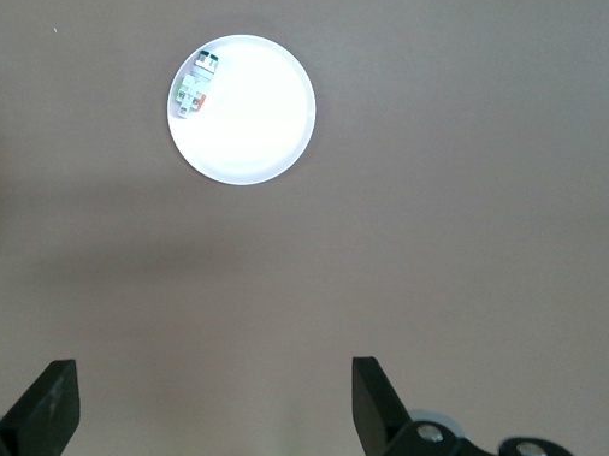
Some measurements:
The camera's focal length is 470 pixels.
[request] depth from camera for the plate
Report lengths in mm.
[reply] 598 millimetres.
[request] For a two-finger grasp, how wide is the plate? Report lengths in mm.
[reply] 184 millimetres.
